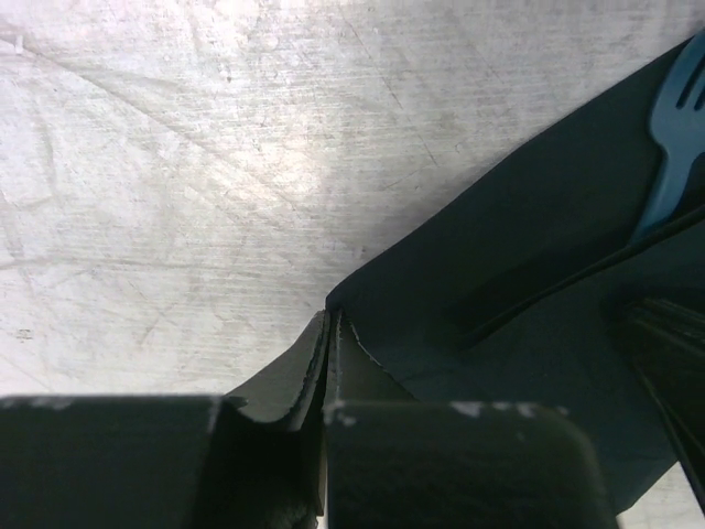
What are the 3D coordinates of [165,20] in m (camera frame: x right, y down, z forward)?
(-0.055, -0.074, 0.127)

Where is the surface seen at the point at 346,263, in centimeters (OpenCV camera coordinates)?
(-0.1, -0.2, 16.1)

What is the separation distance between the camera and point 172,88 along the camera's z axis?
0.447ft

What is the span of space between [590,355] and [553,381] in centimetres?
1.7

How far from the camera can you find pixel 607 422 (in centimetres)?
16.5

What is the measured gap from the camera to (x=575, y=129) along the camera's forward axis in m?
0.127

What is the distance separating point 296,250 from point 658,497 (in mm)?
207

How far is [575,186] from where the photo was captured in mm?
134

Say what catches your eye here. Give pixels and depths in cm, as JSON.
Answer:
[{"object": "teal fork", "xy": [672, 144], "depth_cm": 12.2}, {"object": "napkin", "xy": [518, 277], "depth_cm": 14.9}]

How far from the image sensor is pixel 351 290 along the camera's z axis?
6.18 inches

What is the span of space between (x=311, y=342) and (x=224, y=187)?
7.1cm

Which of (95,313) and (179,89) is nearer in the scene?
(179,89)

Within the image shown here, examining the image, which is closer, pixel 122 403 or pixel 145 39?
pixel 122 403

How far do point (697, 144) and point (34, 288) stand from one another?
246 mm

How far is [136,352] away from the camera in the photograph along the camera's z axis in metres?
0.196

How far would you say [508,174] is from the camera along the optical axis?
135 mm

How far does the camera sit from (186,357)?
19.4 cm

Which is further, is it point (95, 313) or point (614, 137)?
point (95, 313)
